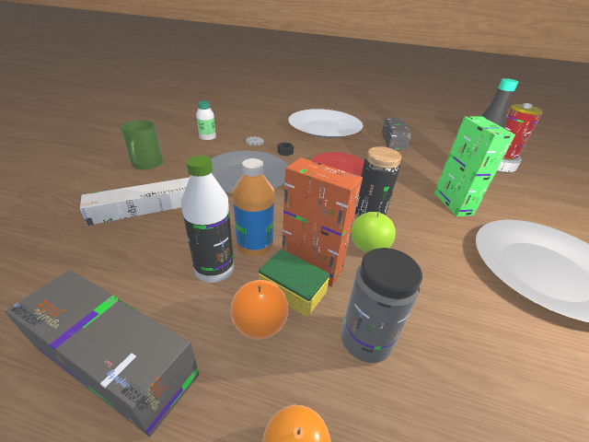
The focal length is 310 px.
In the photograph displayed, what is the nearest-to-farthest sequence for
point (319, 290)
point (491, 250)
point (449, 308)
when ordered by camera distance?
point (319, 290) < point (449, 308) < point (491, 250)

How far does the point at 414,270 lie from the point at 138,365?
286mm

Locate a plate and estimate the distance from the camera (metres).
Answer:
(539, 264), 0.534 metres

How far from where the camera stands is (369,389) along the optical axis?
358 mm

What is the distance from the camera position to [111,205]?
551 millimetres

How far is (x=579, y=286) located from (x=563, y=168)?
0.514m

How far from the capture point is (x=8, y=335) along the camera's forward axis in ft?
1.259

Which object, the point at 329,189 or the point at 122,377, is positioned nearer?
the point at 122,377

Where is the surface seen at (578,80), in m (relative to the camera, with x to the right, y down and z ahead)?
(1.643, -0.812, 1.795)

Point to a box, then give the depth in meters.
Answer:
(109,347), 0.307 meters

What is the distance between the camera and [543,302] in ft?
1.485

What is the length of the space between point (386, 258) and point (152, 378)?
25.6 cm

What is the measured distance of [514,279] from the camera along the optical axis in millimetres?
497

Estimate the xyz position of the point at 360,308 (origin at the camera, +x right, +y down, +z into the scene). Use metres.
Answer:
(0.071, 0.094, 0.334)

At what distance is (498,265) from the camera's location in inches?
20.31

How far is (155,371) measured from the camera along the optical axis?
0.291 m

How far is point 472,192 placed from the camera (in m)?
0.606

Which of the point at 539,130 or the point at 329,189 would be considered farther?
the point at 539,130

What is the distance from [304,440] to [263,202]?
0.292 meters

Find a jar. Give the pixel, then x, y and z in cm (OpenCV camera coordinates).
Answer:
(378, 180), at (14.8, -7.2, 54.7)
